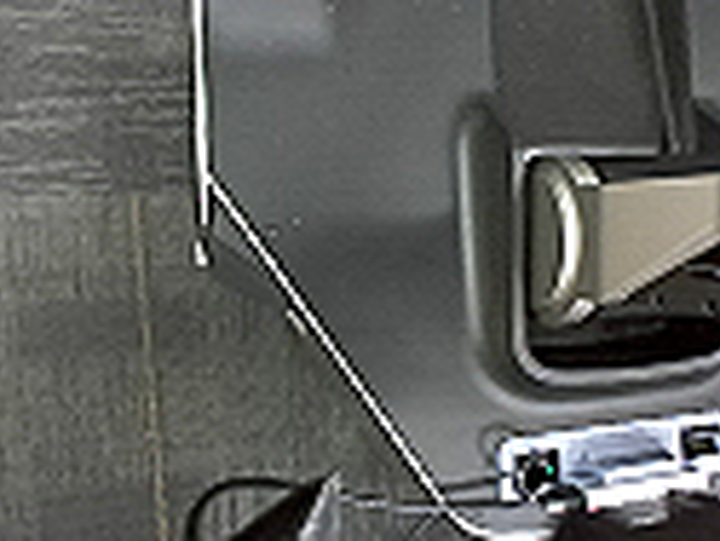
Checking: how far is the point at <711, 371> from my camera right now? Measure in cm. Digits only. 43.1
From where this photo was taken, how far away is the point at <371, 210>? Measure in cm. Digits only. 39.4
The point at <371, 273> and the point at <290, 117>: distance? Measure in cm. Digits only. 12.9
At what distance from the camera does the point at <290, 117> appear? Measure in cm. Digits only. 38.7
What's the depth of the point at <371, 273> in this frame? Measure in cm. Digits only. 39.2
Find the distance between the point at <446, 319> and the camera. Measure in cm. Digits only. 39.9
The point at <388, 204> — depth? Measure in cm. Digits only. 39.6
